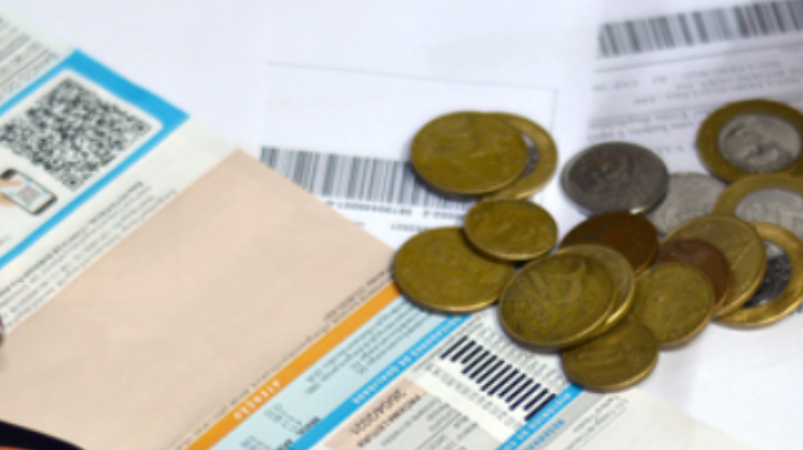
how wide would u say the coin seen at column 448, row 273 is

2.4 cm.

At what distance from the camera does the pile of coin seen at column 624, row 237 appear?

41.6 cm.

